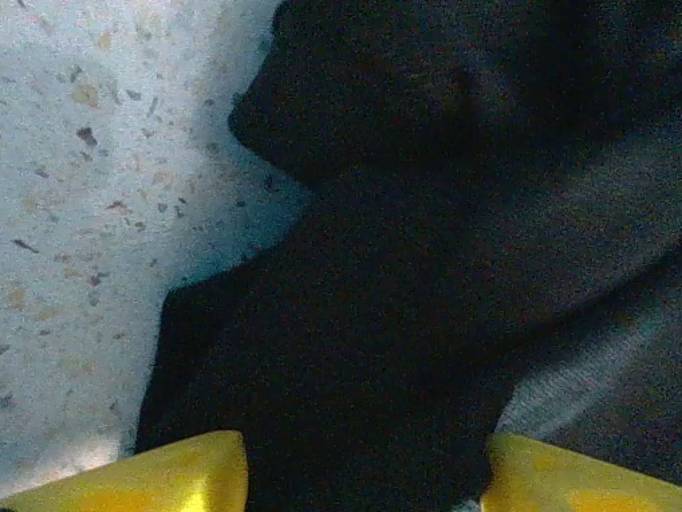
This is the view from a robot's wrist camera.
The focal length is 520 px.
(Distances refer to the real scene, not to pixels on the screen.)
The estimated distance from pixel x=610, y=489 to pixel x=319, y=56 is 8.3 cm.
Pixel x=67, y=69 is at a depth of 8.3 cm.
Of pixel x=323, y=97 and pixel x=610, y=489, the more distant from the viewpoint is pixel x=323, y=97.
